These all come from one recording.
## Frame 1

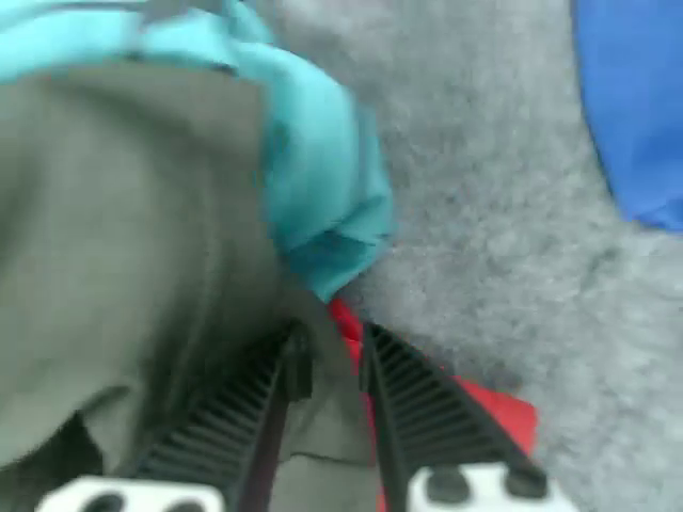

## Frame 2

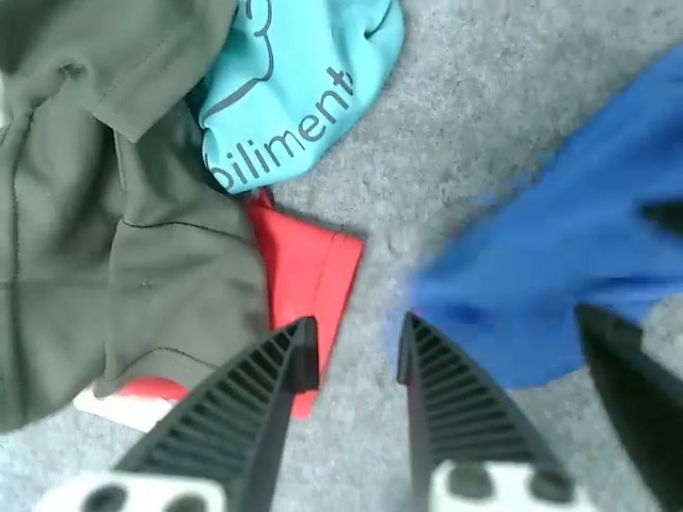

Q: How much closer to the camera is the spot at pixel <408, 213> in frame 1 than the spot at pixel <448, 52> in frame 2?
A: 7.3 cm
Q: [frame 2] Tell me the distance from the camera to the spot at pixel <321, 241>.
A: 23.5 cm
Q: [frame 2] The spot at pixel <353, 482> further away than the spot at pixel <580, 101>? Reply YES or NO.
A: YES
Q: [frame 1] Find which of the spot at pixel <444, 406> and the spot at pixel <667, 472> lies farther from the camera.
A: the spot at pixel <667, 472>
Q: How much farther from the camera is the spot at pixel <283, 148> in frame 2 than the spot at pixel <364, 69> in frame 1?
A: 7.8 cm
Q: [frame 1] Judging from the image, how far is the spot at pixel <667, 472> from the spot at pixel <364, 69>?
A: 19.4 cm
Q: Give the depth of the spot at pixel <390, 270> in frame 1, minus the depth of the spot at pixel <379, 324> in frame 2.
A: -9.5 cm
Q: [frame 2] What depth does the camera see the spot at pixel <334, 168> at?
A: 24.7 cm
